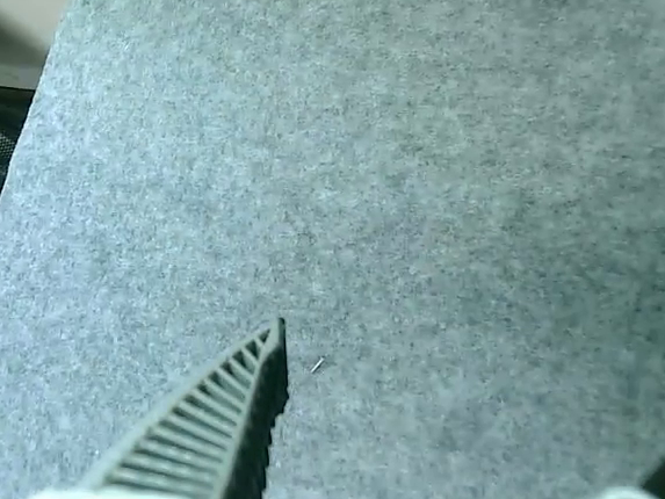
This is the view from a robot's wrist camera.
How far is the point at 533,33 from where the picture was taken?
23.9 cm
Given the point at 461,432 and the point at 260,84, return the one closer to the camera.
The point at 461,432
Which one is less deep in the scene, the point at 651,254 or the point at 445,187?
The point at 651,254
